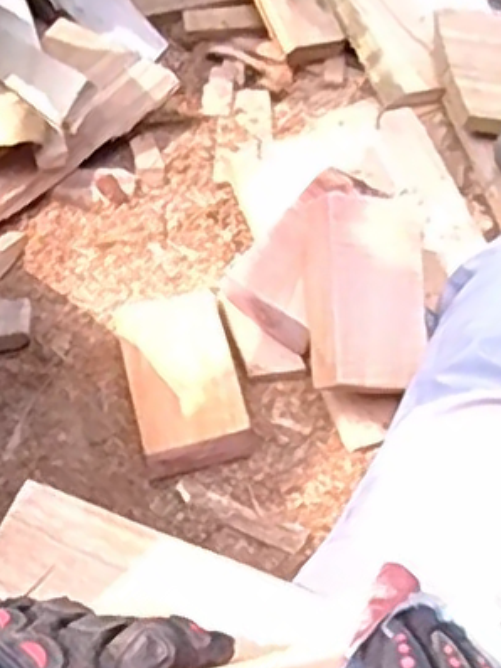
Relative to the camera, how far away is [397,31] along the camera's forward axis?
1.141 m

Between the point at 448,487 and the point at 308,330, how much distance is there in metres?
0.235

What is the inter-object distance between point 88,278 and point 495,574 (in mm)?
529

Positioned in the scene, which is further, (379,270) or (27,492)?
(379,270)

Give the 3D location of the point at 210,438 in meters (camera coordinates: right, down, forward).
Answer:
(-0.032, 0.084, 0.763)

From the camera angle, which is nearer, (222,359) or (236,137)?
(222,359)

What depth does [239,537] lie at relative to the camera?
0.756 meters

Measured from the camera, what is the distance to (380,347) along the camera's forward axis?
31.07 inches

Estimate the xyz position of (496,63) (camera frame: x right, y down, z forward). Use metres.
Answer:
(0.266, -0.292, 1.075)

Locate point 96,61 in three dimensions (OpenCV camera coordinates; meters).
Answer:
(-0.169, -0.297, 1.055)

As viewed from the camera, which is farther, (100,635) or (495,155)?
(495,155)

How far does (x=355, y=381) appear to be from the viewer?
775 millimetres

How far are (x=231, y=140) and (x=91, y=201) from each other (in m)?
0.165

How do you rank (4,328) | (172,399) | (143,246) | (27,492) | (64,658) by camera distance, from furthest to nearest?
1. (143,246)
2. (4,328)
3. (172,399)
4. (27,492)
5. (64,658)

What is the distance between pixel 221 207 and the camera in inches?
38.06

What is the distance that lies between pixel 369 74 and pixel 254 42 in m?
0.172

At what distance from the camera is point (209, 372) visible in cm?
78.8

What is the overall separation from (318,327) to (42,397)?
9.89 inches

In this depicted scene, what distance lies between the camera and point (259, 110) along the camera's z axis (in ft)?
3.576

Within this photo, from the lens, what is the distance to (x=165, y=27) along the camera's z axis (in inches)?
48.49

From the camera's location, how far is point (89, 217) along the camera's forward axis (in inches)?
38.76

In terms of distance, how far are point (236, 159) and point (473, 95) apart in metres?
0.270

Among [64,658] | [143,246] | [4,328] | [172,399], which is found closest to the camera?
[64,658]
